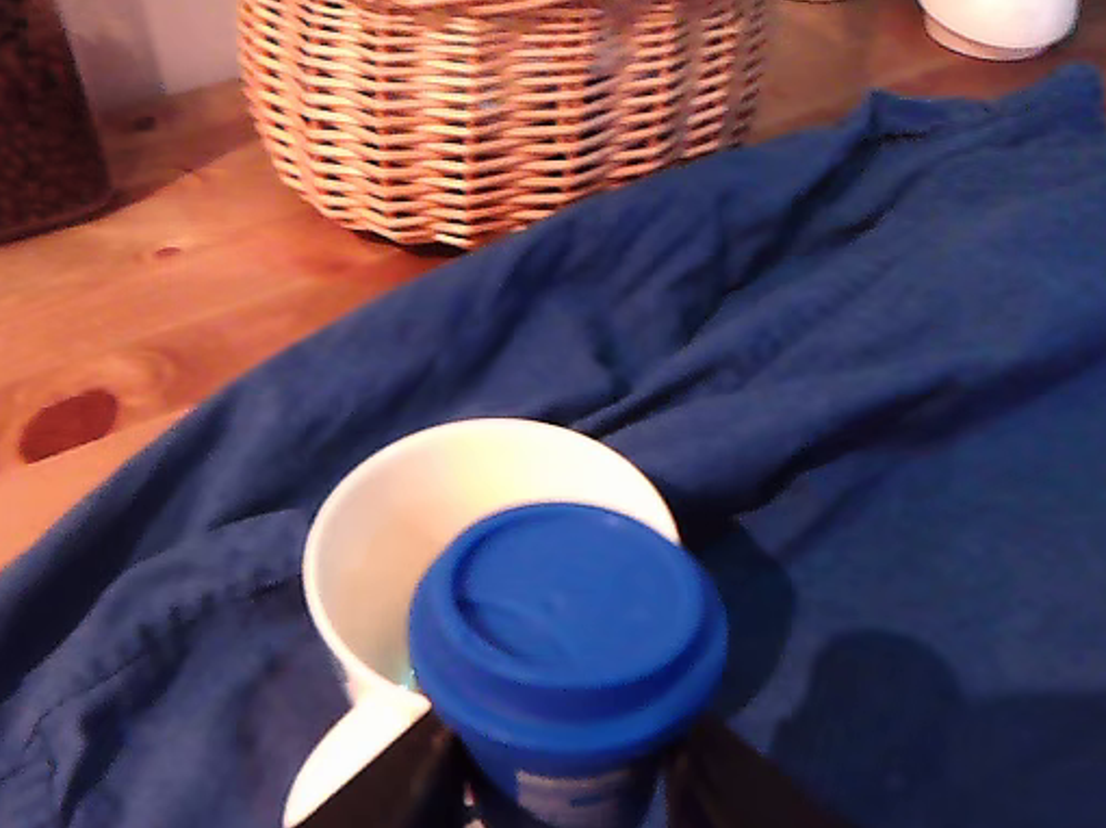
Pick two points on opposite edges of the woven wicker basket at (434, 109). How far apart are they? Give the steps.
Actual size ≈ 19.9 cm
Edges: (254, 112), (751, 112)
Size in the image = 751 - 254 = 497 px
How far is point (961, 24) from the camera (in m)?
0.526
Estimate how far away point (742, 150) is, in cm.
39.5
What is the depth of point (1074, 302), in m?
0.324
